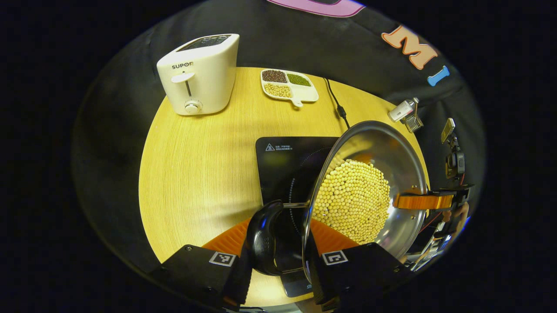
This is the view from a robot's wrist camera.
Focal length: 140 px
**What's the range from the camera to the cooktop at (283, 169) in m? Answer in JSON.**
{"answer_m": 0.203}

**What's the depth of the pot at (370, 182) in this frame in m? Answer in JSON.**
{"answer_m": 0.189}

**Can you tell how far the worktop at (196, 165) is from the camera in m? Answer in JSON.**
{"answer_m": 0.208}

